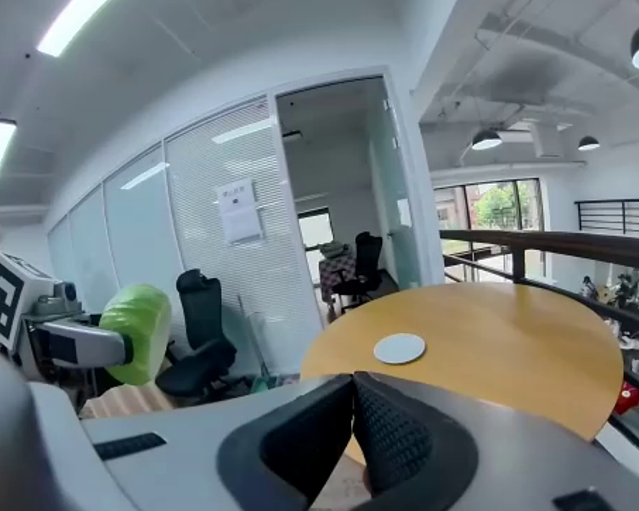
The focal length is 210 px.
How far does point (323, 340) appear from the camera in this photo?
0.764 metres

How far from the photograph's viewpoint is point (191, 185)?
1716mm

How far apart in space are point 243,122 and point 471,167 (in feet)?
15.043

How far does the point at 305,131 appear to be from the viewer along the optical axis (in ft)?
12.725

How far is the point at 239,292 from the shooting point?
1739 millimetres

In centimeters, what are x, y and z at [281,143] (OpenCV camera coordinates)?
(-31.4, -86.7, 157.0)

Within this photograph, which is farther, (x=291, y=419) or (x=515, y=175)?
(x=515, y=175)

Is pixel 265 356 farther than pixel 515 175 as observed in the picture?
No

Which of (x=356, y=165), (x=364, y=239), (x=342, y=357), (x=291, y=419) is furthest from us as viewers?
(x=356, y=165)

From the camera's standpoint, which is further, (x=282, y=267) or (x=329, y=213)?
(x=329, y=213)

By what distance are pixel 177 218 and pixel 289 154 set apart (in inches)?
122.96

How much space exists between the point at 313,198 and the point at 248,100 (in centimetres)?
307.1

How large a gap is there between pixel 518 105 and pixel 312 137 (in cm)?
449.1

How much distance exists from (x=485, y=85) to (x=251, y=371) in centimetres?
545.6

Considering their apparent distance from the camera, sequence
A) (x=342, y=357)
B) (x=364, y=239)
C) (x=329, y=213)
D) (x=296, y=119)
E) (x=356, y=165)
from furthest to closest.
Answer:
(x=329, y=213) > (x=356, y=165) > (x=296, y=119) > (x=364, y=239) > (x=342, y=357)

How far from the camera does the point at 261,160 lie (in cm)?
161.0

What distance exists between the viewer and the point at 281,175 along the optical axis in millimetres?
1599

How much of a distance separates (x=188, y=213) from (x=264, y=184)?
74.6cm

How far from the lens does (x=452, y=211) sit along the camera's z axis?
4484 mm

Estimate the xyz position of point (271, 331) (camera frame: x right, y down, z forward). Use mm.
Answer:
(-416, 630, 1739)

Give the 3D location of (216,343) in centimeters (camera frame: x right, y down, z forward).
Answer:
(-71.5, 58.4, 134.4)

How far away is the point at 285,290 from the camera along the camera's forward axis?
169.1cm

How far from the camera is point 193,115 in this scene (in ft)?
5.300
